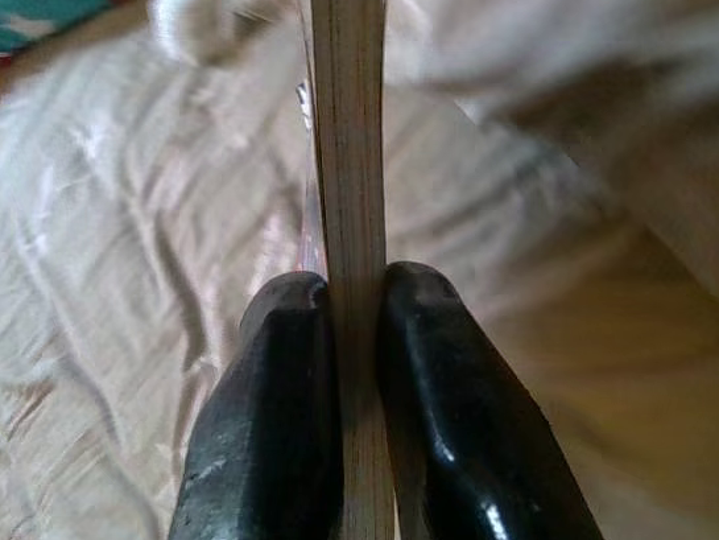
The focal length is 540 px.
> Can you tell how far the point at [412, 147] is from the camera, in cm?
34.7 centimetres
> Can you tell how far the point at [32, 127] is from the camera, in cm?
67.5 centimetres
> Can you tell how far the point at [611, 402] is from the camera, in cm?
25.2 centimetres
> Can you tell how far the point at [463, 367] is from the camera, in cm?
6.5 centimetres
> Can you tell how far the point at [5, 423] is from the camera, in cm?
55.6 centimetres
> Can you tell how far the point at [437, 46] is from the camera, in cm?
26.4 centimetres
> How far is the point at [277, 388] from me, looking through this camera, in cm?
6.2 centimetres
